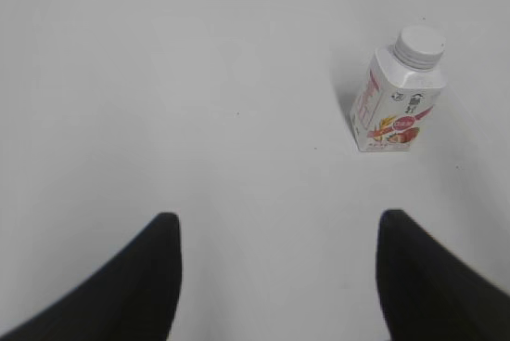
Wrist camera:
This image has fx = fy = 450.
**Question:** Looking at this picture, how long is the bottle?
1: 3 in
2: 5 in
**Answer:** 2: 5 in

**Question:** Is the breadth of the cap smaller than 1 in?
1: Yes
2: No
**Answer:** 2: No

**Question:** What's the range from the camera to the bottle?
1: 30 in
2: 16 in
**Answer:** 2: 16 in

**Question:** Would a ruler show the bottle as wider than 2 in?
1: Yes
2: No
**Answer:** 1: Yes

